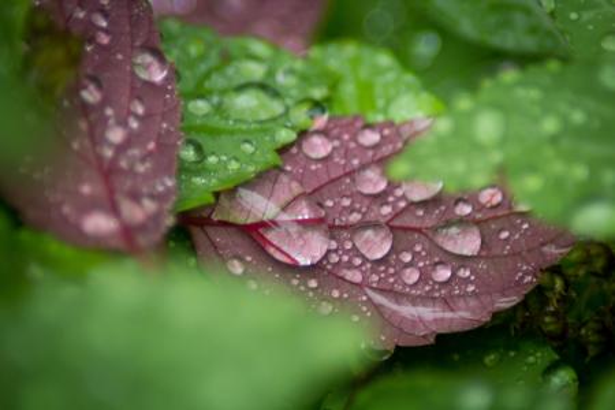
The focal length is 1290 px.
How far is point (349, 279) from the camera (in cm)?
15.4
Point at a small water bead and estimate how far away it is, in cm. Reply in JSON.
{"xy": [253, 103], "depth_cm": 16.6}
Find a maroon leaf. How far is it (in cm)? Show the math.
Pixel: (376, 235)
Edges: (187, 216), (556, 260)
Apparent span = sqrt((556 - 187)**2 + (260 - 216)**2) = 372 px
Actual span ~ 4.5 cm
Depth = focal length * actual span / apparent span = 1290 * 4.5 / 372 = 15.6 cm
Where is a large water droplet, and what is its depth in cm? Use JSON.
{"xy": [297, 243], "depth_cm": 15.5}
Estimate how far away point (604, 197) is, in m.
0.12
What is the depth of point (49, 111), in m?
0.14
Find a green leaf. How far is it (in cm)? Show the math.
Pixel: (235, 107)
Edges: (209, 201), (254, 40)
Apparent span = sqrt((254 - 209)**2 + (201 - 40)**2) = 167 px
Actual span ~ 2.2 cm
Depth = focal length * actual span / apparent span = 1290 * 2.2 / 167 = 17.0 cm
